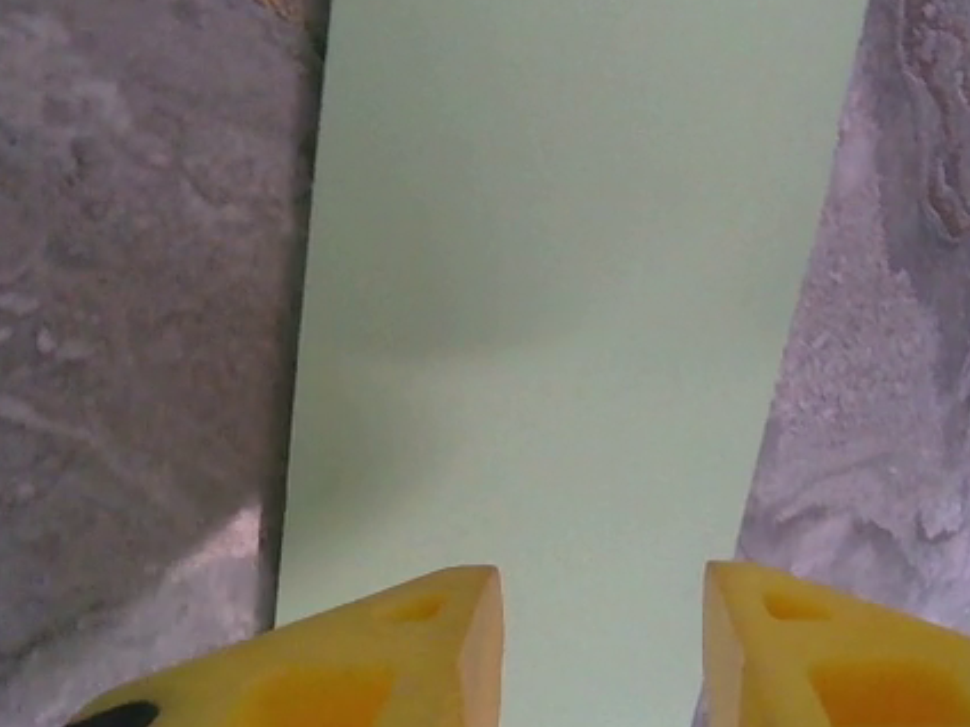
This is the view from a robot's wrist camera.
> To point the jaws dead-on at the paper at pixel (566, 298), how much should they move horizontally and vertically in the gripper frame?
4 millimeters left and 18 millimeters up
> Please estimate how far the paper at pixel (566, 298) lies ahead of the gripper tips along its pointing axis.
37 millimeters
